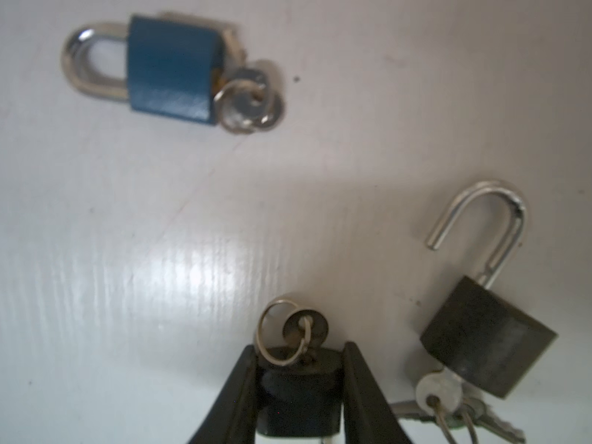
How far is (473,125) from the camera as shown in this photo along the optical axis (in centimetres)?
7.8

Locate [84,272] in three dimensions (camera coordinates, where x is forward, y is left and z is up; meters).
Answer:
(0.093, 0.077, -0.017)

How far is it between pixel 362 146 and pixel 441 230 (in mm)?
38

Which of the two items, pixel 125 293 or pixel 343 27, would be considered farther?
pixel 125 293

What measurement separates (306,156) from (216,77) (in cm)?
3.4

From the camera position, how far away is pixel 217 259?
3.61 inches

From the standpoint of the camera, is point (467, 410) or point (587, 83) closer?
point (587, 83)

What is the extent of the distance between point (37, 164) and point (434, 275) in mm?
142

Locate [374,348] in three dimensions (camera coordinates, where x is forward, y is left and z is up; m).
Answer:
(0.098, -0.031, -0.046)

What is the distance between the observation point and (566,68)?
7.4 cm

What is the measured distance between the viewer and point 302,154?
0.082 metres

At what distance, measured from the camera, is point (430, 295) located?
9.3 centimetres

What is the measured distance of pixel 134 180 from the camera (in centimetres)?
8.5

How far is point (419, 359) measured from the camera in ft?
0.324

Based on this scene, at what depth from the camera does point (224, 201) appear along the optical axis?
86 millimetres

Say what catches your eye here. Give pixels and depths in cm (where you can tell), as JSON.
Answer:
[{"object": "white table", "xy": [90, 269], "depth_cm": 9.3}, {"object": "ring", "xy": [279, 334]}, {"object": "blue padlock", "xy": [170, 69], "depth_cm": 6.9}, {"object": "open-shackled dark padlock", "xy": [486, 337], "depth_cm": 8.5}, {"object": "key", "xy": [305, 326], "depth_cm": 9.3}]

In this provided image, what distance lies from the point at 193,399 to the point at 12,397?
0.074 metres
